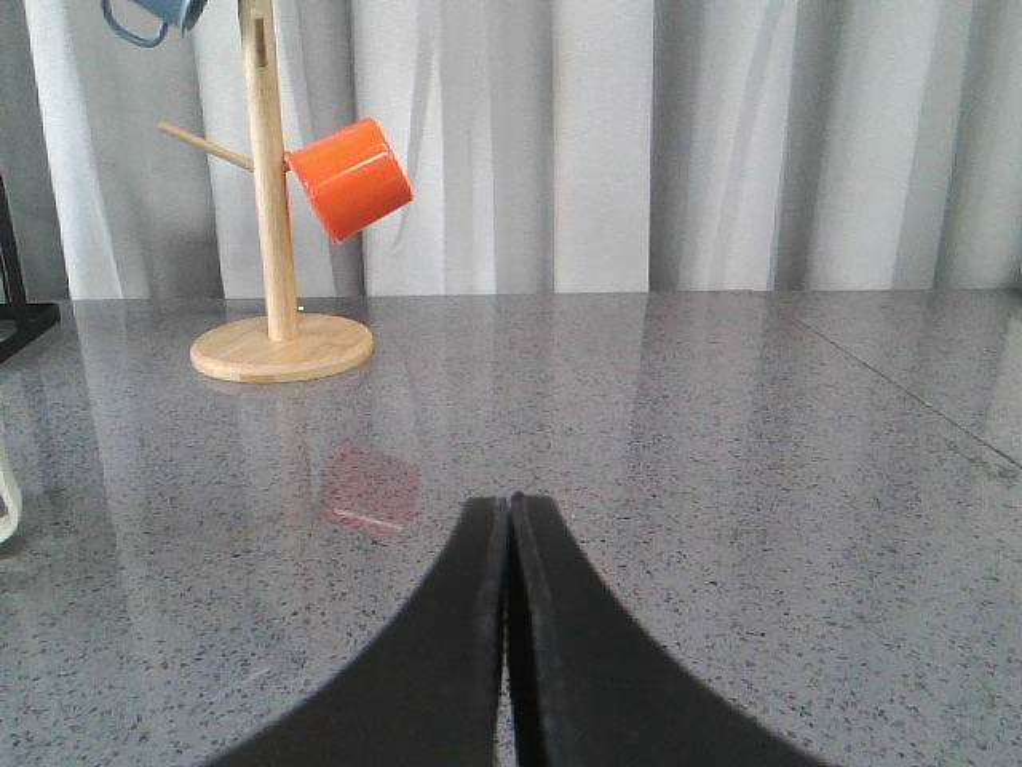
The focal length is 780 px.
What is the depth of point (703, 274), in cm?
79.8
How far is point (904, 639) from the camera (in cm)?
30.5
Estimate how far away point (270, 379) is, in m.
0.547
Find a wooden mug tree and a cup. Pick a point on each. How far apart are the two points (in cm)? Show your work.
Wooden mug tree: at (289, 344), depth ≈ 59.7 cm
Cup: at (348, 171), depth ≈ 54.9 cm
Difference across the image ≈ 13.1 cm
Depth difference = 59.7 - 54.9 = 4.8 cm
Straight-line distance = sqrt(difference across the image^2 + depth difference^2) = sqrt(13.1^2 + 4.8^2) = 14.0 cm
